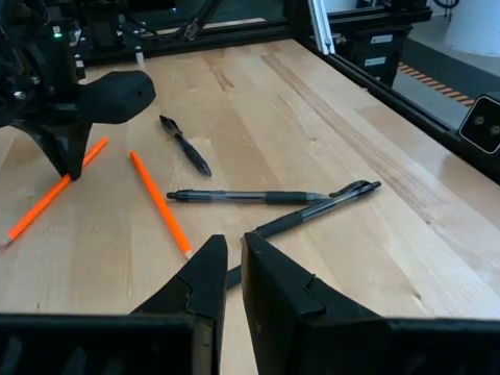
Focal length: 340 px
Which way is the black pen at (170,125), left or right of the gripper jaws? left
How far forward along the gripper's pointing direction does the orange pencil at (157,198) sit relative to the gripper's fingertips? 19.0 cm
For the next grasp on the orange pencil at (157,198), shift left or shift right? left
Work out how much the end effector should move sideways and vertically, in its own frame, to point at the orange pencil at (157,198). 5.3 cm left / 5.6 cm down
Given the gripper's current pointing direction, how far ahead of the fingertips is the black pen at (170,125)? 30.9 cm
